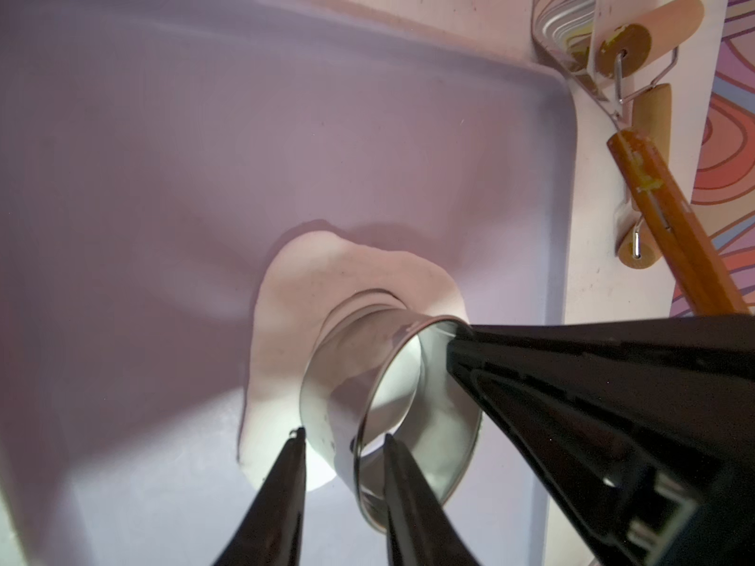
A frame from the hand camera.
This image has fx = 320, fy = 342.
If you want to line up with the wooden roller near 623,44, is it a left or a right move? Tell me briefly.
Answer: Right for the wooden roller near 623,44.
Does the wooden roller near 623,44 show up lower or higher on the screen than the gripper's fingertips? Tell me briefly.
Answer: The wooden roller near 623,44 is higher in the picture.
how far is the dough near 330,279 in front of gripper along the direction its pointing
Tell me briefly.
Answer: It's 5.0 centimeters.
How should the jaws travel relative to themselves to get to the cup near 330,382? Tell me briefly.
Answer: I'd say 0.4 centimeters left, 0.5 centimeters up and 2.4 centimeters forward.
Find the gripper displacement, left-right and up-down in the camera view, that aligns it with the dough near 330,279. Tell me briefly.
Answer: Shift it 0.5 centimeters left and 3.1 centimeters up.
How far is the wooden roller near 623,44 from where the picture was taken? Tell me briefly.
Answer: Close to 20.5 centimeters.
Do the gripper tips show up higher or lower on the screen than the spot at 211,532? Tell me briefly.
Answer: In the image, the gripper tips appear higher than the spot at 211,532.
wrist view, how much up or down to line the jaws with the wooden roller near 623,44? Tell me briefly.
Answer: Looks like 12.2 centimeters up.
